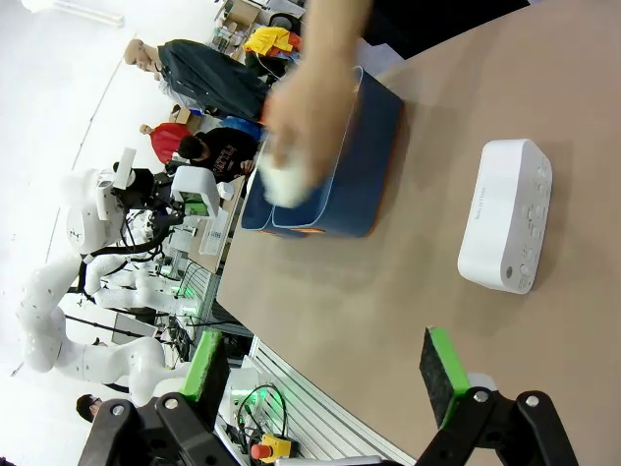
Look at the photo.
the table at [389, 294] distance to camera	46 cm
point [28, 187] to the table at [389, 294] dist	483 cm
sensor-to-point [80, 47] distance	362 cm
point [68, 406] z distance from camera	295 cm
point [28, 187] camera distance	348 cm
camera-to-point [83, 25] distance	357 cm
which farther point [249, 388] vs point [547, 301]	point [249, 388]
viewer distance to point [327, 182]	70 cm
